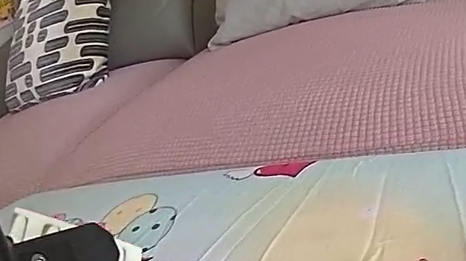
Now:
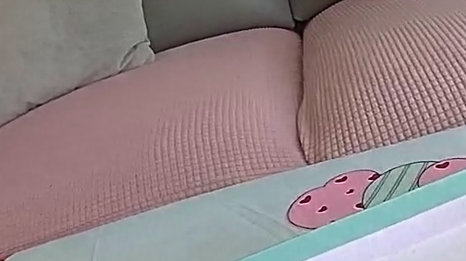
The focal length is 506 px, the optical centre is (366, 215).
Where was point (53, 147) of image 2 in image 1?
[343, 63]
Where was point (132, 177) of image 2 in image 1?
[462, 108]
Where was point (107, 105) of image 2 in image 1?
[401, 33]
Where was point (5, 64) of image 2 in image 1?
out of view
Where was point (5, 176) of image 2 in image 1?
[282, 82]
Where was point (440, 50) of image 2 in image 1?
out of view
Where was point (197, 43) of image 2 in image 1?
out of view
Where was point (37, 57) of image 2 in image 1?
out of view
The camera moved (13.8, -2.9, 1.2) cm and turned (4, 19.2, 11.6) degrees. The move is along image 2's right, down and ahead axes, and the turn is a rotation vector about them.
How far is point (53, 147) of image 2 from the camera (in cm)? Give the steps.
Match in image 1: (343, 63)
Lens distortion: too large to triangulate
Depth ≈ 54.1 cm
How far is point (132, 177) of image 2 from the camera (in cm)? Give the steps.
Match in image 1: (462, 108)
Lens distortion: too large to triangulate
Depth ≈ 43.8 cm
